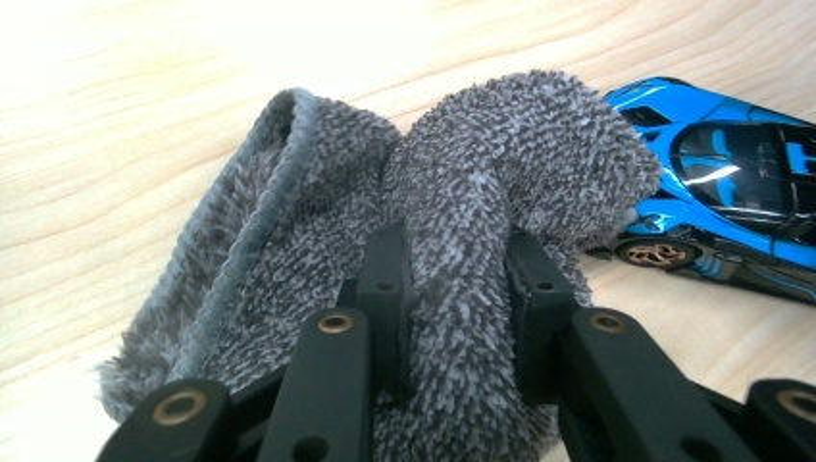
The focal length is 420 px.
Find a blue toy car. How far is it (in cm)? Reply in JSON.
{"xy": [724, 228], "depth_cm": 12.8}
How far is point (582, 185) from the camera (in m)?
0.086
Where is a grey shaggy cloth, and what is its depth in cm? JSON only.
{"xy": [522, 156], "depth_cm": 8.3}
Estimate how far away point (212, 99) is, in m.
0.153
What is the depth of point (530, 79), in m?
0.091
